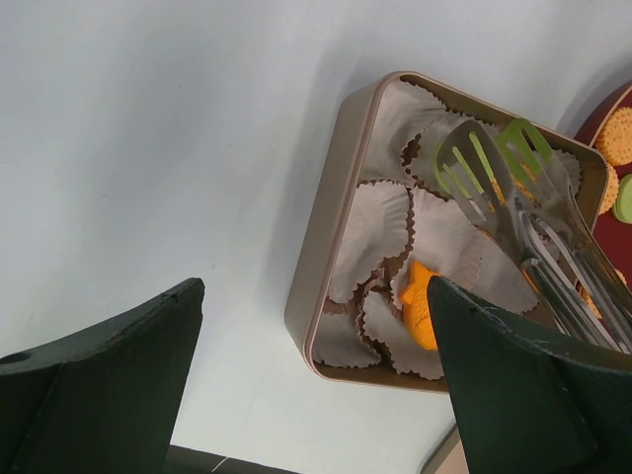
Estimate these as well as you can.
Q: Right or left? Which way must the orange cookie at (613, 143) be moved for it to appear horizontally centred in the photo?
A: left
Q: which way do i move the gripper sideways to get away from the red plate at (613, 234)?
A: left
Q: To get the orange cookie at (613, 143) onto the red plate at (613, 234), is the required image direction down or up?
A: down
